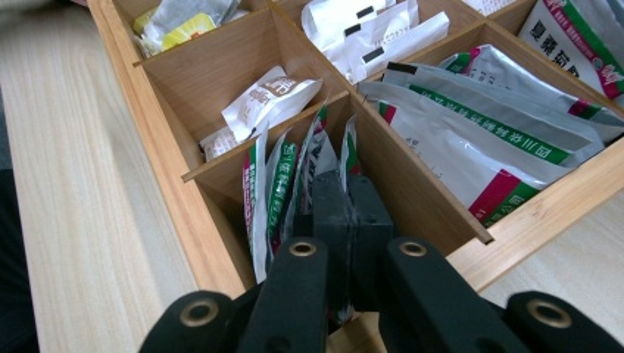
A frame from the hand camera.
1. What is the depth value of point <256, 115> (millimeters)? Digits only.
145
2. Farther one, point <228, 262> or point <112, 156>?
point <112, 156>
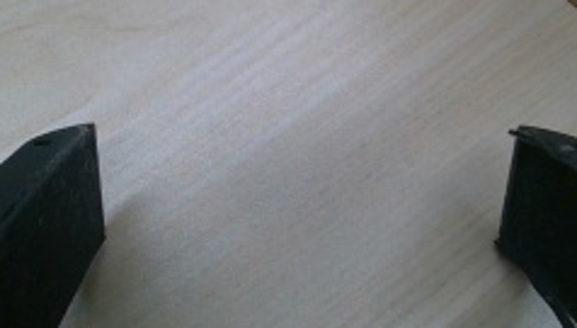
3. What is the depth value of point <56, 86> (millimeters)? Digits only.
127
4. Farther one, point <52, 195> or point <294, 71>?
point <294, 71>
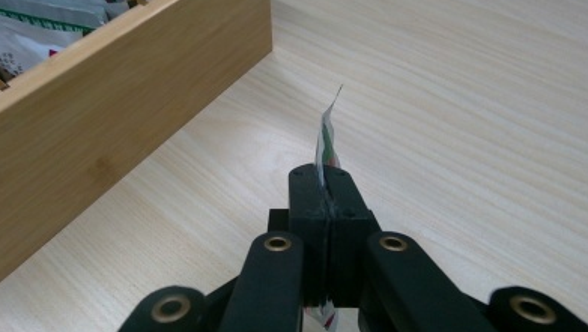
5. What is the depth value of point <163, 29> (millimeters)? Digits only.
159
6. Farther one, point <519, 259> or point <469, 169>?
point <469, 169>
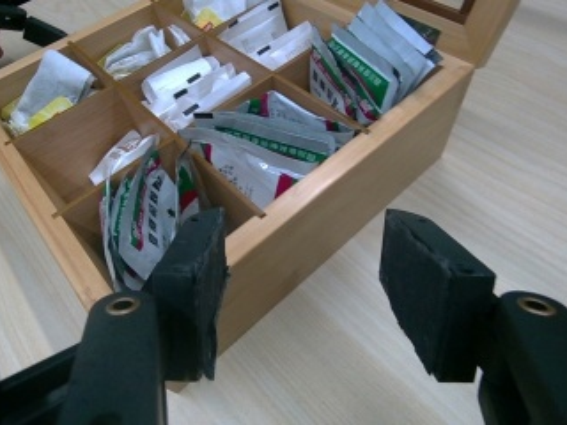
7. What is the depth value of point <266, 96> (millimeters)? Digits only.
215
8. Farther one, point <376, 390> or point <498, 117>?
point <498, 117>
